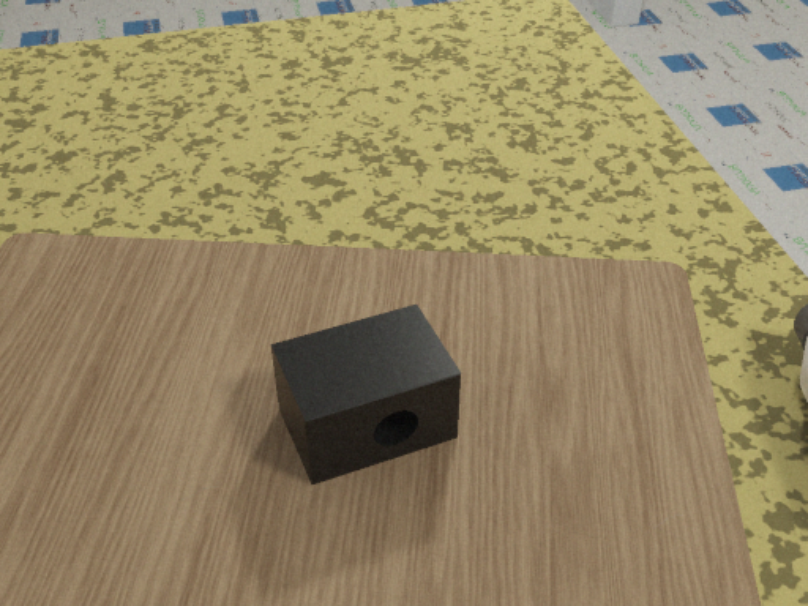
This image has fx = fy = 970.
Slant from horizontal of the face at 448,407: 90 degrees
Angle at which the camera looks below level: 41 degrees
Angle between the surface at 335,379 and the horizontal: 0 degrees
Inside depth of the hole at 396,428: 14 mm
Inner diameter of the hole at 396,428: 21 mm
